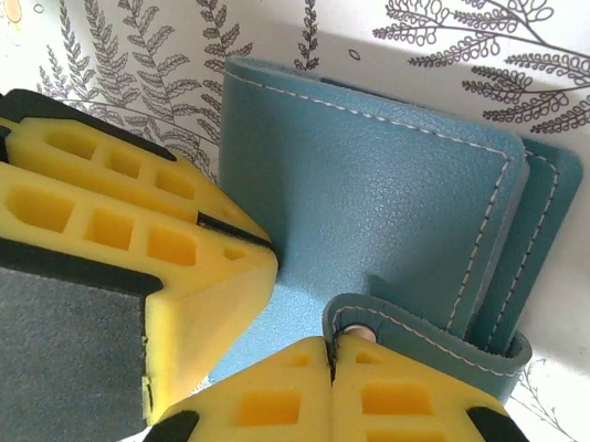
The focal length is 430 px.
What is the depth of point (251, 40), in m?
0.11
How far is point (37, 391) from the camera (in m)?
0.07
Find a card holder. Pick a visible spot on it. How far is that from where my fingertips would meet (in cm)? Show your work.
Where the fingertips would meet: at (331, 358), depth ≈ 9.3 cm
Card holder: at (390, 200), depth ≈ 8.6 cm
Forward = object depth - fingertip depth = 8.6 - 9.3 = -0.7 cm
Right of the fingertips ≈ 1.2 cm
Down from the fingertips ≈ -3.4 cm
Distance = sqrt(forward^2 + right^2 + down^2) = sqrt((-0.7)^2 + 1.2^2 + (-3.4)^2) = 3.7 cm
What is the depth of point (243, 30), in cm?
11.1
